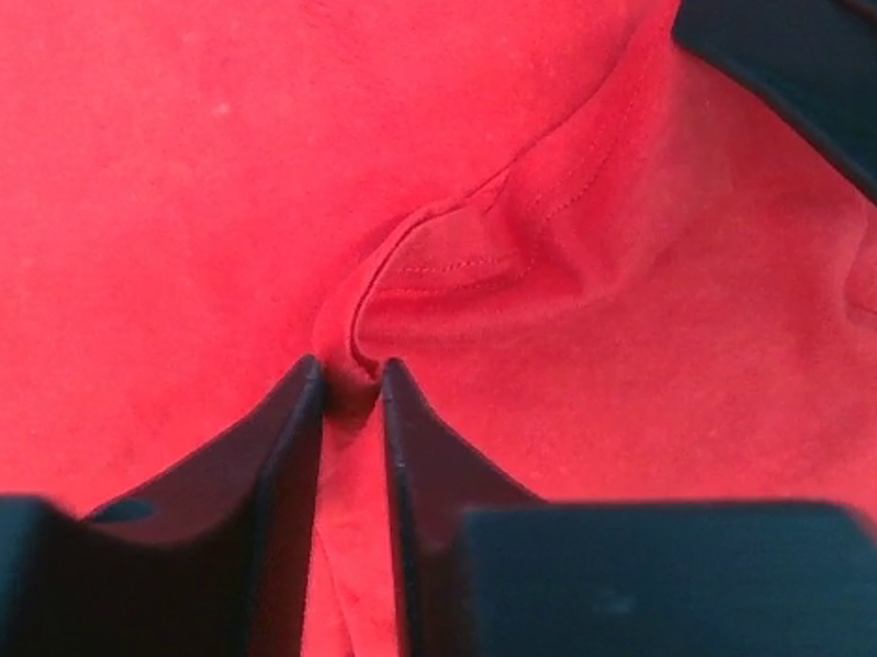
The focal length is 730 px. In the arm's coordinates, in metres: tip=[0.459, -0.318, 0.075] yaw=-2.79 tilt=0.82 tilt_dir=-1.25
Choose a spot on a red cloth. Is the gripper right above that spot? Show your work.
Red cloth: at (153, 103)
Going straight down, the gripper lands at: (350, 351)
Offset right in the picture ~ -0.052 m
Offset up in the picture ~ 0.064 m
Picture right, in the arm's axes = (cos(yaw), sin(yaw)) = (cos(-2.79), sin(-2.79)) = (-0.939, -0.344)
Picture up, in the arm's axes = (-sin(yaw), cos(yaw)) = (0.344, -0.939)
Move = offset right * picture right + offset up * picture up = -0.052 * (-0.939, -0.344) + 0.064 * (0.344, -0.939) = (0.071, -0.042) m
New position = tip + move = (0.459, -0.318) + (0.071, -0.042) = (0.530, -0.360) m
Distance to move = sqrt(0.071**2 + (-0.042)**2) = 0.082 m
Lined up (within 0.02 m)? 0.082 >= 0.02, so no
